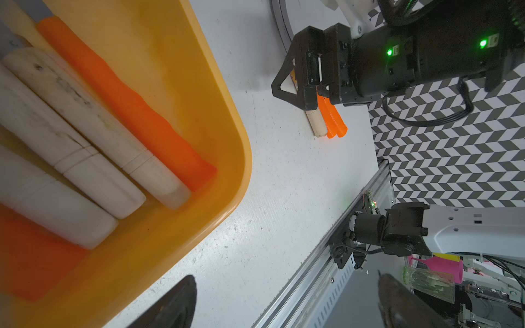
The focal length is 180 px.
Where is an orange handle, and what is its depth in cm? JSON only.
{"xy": [146, 124], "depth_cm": 14.4}
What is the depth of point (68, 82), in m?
0.116
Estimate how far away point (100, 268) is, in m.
0.123
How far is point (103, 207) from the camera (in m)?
0.129
